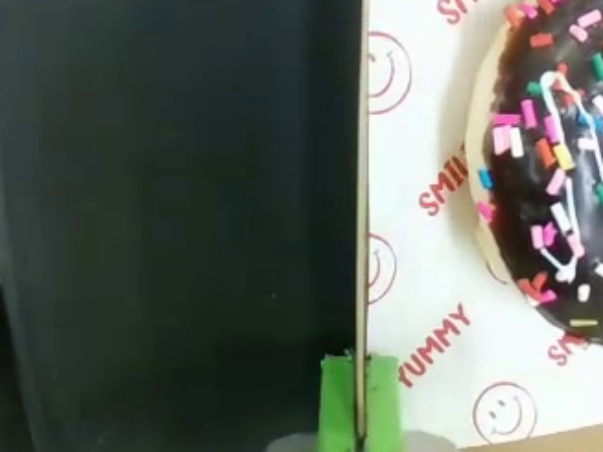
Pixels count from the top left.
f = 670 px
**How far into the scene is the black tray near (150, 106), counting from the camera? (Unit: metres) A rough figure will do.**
0.14

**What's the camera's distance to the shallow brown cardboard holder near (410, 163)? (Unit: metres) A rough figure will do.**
0.14

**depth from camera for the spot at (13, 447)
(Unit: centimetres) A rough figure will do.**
15

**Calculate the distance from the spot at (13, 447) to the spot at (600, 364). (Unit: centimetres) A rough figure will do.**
15

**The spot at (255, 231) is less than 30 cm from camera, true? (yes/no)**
yes

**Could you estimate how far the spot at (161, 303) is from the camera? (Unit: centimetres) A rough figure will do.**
15

